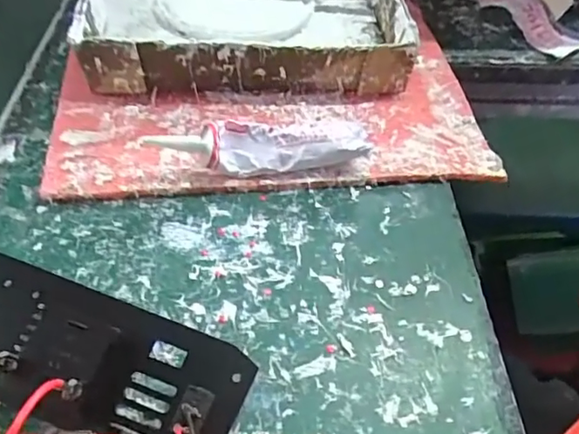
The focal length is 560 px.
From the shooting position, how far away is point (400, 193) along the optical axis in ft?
1.106

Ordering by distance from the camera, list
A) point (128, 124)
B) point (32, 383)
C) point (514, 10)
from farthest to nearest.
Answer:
point (514, 10) → point (128, 124) → point (32, 383)

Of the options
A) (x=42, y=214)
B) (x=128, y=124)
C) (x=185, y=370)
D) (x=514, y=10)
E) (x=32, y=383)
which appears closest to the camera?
(x=32, y=383)

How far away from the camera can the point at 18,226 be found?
299 mm

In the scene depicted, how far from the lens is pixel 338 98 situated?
39.1 cm

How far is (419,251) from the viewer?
30.7 centimetres

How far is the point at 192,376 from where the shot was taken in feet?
0.768

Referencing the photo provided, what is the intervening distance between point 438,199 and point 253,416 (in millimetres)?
174

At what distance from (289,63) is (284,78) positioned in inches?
0.55

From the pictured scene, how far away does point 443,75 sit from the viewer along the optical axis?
419 millimetres

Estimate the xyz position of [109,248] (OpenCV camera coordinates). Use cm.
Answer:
(-9.5, 1.7, 29.3)

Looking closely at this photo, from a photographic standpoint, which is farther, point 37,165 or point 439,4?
point 439,4

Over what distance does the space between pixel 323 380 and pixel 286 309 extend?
4.0cm

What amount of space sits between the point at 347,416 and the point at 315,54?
8.93 inches

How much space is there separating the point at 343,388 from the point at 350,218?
104 millimetres

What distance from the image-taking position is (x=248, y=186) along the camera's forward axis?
327 mm

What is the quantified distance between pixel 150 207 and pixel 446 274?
167 millimetres

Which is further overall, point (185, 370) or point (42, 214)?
point (42, 214)

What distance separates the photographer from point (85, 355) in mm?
218

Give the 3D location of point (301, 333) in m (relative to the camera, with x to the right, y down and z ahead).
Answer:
(0.006, 0.056, 0.267)

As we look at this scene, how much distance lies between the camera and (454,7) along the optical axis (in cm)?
49.8

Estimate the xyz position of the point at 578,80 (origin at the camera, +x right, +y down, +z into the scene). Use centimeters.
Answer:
(23.8, -11.2, 46.1)

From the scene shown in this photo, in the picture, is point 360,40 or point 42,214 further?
point 360,40
